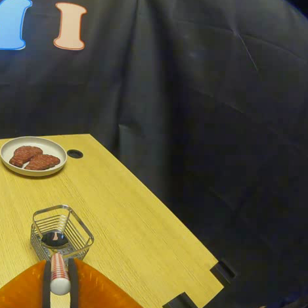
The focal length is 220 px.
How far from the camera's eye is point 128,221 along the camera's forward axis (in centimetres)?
48.4

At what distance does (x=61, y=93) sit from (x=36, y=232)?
777 millimetres

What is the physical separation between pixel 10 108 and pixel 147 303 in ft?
2.886

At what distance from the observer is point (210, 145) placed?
0.910 metres

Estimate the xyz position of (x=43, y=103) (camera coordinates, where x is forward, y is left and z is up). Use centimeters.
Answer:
(81.6, 45.3, 26.5)

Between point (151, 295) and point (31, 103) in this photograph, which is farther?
point (31, 103)

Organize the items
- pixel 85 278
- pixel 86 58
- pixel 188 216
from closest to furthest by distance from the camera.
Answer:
1. pixel 85 278
2. pixel 86 58
3. pixel 188 216

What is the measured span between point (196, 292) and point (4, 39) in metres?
1.050

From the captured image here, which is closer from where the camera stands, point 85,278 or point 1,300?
point 1,300

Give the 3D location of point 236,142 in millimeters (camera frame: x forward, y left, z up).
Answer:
(840, -349, 60)

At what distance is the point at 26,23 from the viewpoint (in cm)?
59.1

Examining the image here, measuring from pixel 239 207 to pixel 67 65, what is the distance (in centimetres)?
100.2

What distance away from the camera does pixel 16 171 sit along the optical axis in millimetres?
471

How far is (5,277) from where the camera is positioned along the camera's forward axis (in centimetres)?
22.6

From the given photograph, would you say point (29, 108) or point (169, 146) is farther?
point (169, 146)

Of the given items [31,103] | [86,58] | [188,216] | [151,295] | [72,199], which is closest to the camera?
[151,295]

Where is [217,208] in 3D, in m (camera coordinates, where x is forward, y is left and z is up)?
(0.921, -0.305, -0.257)

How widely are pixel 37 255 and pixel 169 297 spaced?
0.888 feet

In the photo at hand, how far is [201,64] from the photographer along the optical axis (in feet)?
2.790

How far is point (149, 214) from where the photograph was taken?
0.537 meters

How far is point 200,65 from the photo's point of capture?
854 mm

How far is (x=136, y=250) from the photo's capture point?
40.8 centimetres

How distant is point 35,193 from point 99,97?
28.56 inches
